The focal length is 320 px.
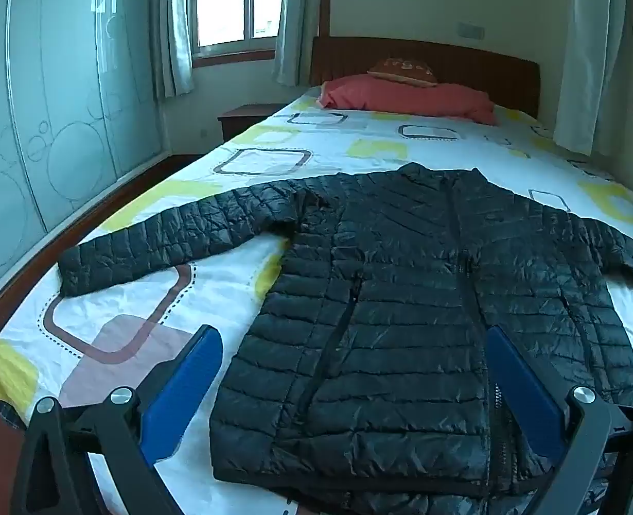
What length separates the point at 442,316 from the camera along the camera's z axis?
1.124ft

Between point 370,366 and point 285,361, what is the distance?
3.39 inches

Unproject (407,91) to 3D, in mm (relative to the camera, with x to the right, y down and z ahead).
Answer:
(421, -797, 1349)

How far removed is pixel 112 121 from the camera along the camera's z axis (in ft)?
5.81

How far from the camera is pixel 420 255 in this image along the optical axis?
1.454 ft

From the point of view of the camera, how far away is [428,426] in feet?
0.71

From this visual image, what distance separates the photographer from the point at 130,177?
6.734 feet

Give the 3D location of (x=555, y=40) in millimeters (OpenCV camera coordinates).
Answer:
(1312, -1229, 1105)

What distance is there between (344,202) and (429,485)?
47.7 cm

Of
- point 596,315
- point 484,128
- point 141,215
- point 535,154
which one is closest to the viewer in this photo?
point 596,315

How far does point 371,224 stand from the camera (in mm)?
511

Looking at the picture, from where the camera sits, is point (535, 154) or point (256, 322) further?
point (535, 154)

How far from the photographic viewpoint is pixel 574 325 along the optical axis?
0.31 metres

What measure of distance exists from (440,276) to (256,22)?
2306 mm

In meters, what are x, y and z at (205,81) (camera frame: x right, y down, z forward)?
(-0.875, -1.290, 2.042)

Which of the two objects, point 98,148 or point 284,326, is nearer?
point 284,326

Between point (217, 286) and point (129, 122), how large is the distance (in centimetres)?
221.1

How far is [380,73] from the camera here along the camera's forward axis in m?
1.41

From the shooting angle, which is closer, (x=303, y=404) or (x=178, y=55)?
(x=303, y=404)

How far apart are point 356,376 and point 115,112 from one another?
7.805ft

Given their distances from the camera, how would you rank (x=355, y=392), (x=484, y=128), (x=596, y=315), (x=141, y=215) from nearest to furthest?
(x=355, y=392) < (x=596, y=315) < (x=141, y=215) < (x=484, y=128)

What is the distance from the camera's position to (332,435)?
0.22 meters

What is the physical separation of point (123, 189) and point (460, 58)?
2410mm
